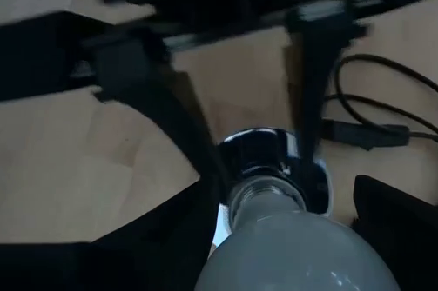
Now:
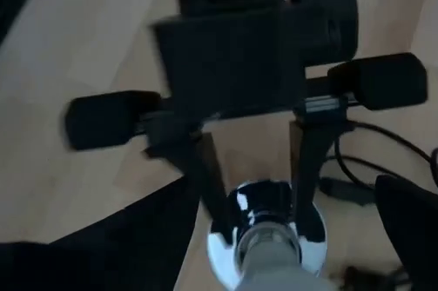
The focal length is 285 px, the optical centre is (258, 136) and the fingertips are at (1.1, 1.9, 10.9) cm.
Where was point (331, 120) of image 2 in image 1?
[334, 27]
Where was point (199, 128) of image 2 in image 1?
[167, 60]
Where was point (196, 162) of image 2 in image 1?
[169, 101]
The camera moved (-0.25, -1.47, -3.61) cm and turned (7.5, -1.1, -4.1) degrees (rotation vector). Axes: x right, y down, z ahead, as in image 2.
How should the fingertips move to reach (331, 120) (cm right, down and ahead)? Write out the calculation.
In image 1: (334, 27)
Lens distortion: small
With the camera's turn undone = (334, 27) rotated by (-7.5, 1.1, 4.1) degrees = (343, 73)
Parallax in y = 73 - 120 = -47 px
Pixels from centre = 73 - 136 = -63 px
Depth = (focal length · move down - pixels from centre · move ahead) / parallax = (285 · (-1.47) - (-63) · (-3.61)) / (-47) = (-418.95 - 227.43) / (-47) = -646.38 / (-47) = 13.8 cm
Right of the camera = (x - centre x) · depth / focal length = (331 - 258) · 13.8 / 285 = 3.5 cm
Down from the camera = (y - centre y) · depth / focal length = (120 - 136) · 13.8 / 285 = -0.8 cm
Offset = (right, down, depth) - fingertips = (3.5, -0.8, 13.8) - (1.1, 1.9, 10.9) = (2.4, -2.7, 2.9) cm
Between the fingers? no
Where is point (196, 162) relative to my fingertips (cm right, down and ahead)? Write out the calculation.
In image 1: (169, 101)
Lens distortion: small
With the camera's turn undone = (169, 101) rotated by (-7.5, 1.1, 4.1) degrees = (177, 133)
Parallax in y = 133 - 162 = -29 px
Pixels from centre = 133 - 136 = -3 px
Depth = (focal length · move down - pixels from centre · move ahead) / parallax = (285 · (-1.47) - (-3) · (-3.61)) / (-29) = (-418.95 - 10.83) / (-29) = -429.78 / (-29) = 14.8 cm
Right of the camera = (x - centre x) · depth / focal length = (196 - 258) · 14.8 / 285 = -3.2 cm
Down from the camera = (y - centre y) · depth / focal length = (162 - 136) · 14.8 / 285 = 1.4 cm
Offset = (right, down, depth) - fingertips = (-3.2, 1.4, 14.8) - (1.1, 1.9, 10.9) = (-4.3, -0.5, 3.9) cm
Between the fingers? no
